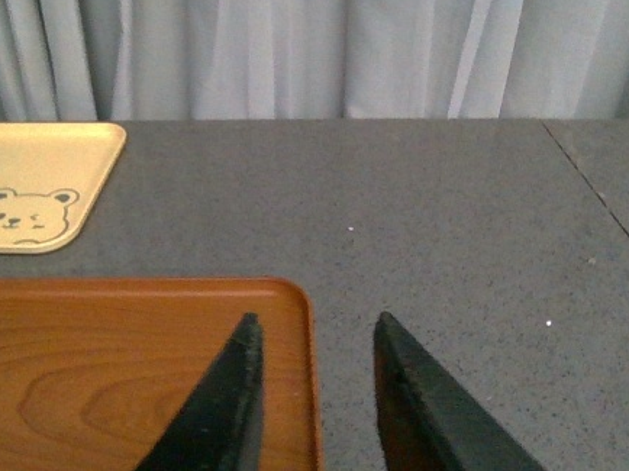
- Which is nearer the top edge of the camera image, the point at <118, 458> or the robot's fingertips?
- the robot's fingertips
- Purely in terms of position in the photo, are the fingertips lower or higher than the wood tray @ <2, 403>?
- higher
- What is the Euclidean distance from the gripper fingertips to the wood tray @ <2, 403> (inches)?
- 13.3 inches
